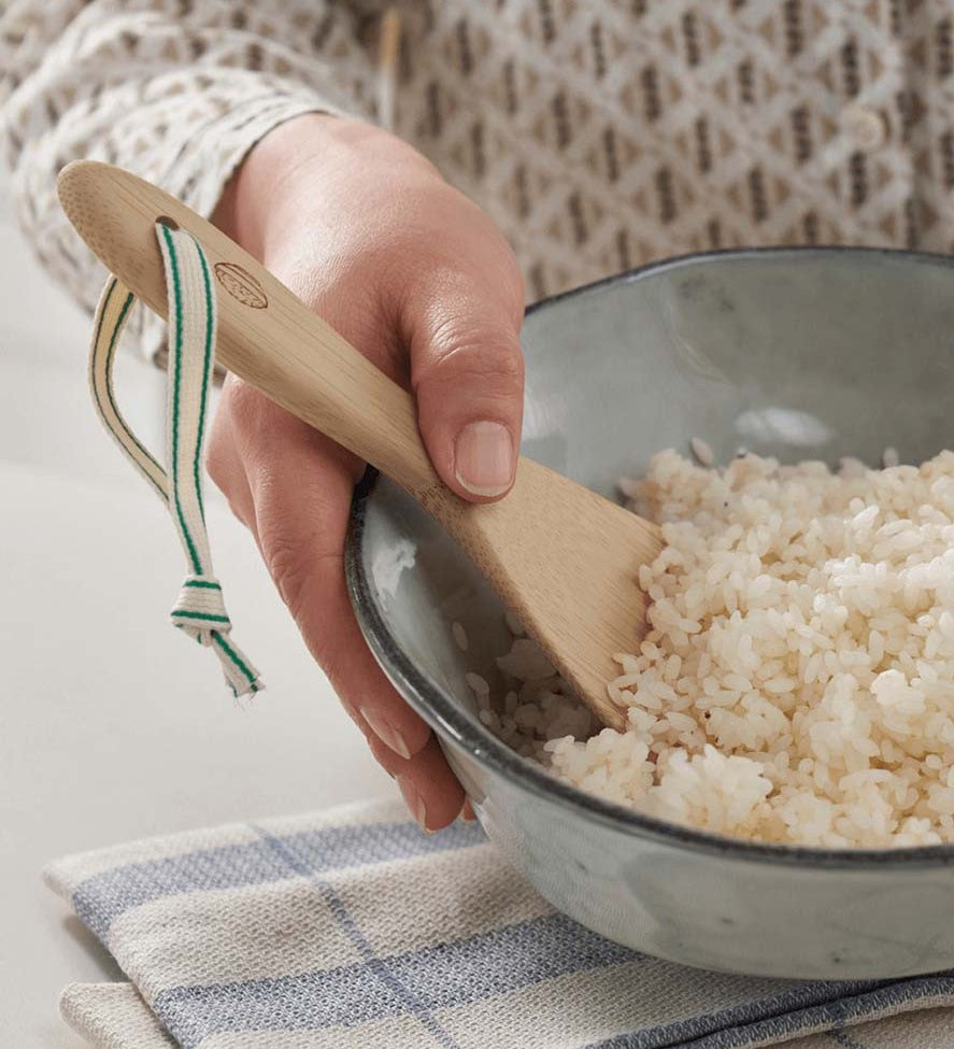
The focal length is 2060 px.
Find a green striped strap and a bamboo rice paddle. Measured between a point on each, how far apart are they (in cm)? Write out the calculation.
Green striped strap: at (180, 434), depth ≈ 46.8 cm
Bamboo rice paddle: at (376, 424), depth ≈ 50.5 cm
Gap in the image plane ≈ 4.3 cm
Depth gap = 50.5 - 46.8 = 3.7 cm
Straight-line distance = √(gap in the image plane² + depth gap²) = √(4.3² + 3.7²) = 5.7 cm
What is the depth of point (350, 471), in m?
0.536
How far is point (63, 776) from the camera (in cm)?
59.0
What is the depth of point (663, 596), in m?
0.546
